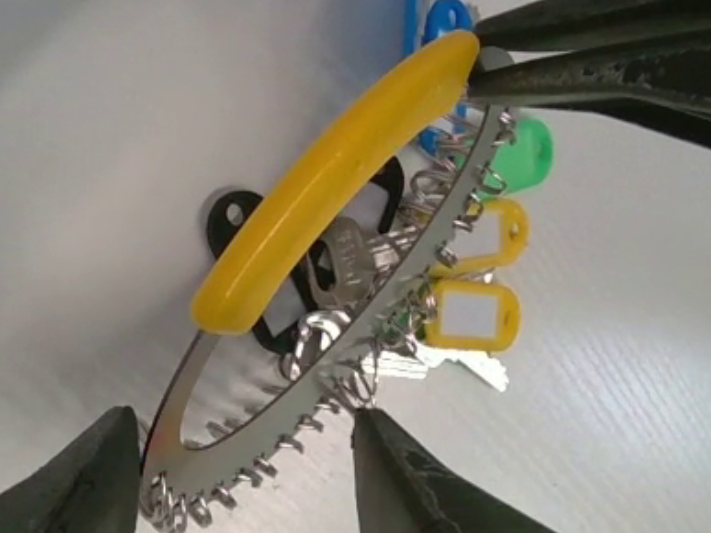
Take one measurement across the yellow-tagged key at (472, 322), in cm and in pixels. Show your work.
True size ≈ 2.2 cm
Opposite edges: (470, 349), (476, 281)
Size in the image = √((476 − 470)² + (349 − 281)²) = 68 px
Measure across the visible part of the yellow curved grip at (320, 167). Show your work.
True size ≈ 1.1 cm
Opposite edges: (304, 152), (351, 196)
Size in the image = √((351 − 304)² + (196 − 152)²) = 64 px
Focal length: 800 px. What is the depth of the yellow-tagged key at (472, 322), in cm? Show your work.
Distance = focal length × true size ÷ size in the image = 800 × 2.2 ÷ 68 = 25.9 cm
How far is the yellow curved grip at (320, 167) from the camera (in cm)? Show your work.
Distance = focal length × true size ÷ size in the image = 800 × 1.1 ÷ 64 = 13.8 cm
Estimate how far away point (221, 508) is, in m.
0.223
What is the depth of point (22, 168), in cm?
18.9
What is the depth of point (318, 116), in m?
0.228
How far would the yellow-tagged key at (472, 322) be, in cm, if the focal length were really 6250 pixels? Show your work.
Distance = focal length × true size ÷ size in the image = 6250 × 2.2 ÷ 68 = 202.2 cm
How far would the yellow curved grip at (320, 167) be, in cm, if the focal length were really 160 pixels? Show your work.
Distance = focal length × true size ÷ size in the image = 160 × 1.1 ÷ 64 = 2.8 cm
